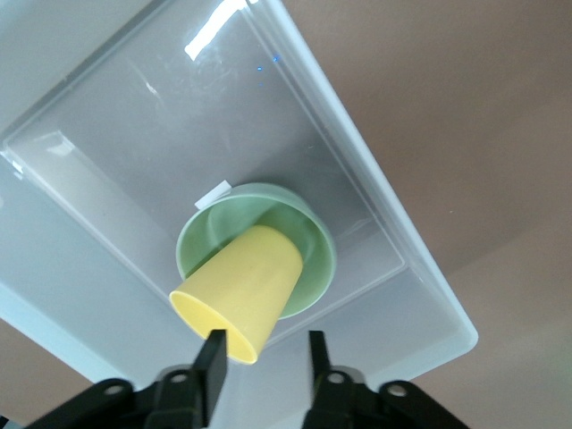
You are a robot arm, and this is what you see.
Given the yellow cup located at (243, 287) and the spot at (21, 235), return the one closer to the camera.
The yellow cup located at (243, 287)

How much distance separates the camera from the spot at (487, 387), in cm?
42.7cm

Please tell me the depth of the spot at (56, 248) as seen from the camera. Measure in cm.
29.3cm

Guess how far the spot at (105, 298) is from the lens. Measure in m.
0.307m

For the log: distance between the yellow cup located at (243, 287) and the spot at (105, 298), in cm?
15.1cm

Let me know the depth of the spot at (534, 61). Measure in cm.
25.9cm

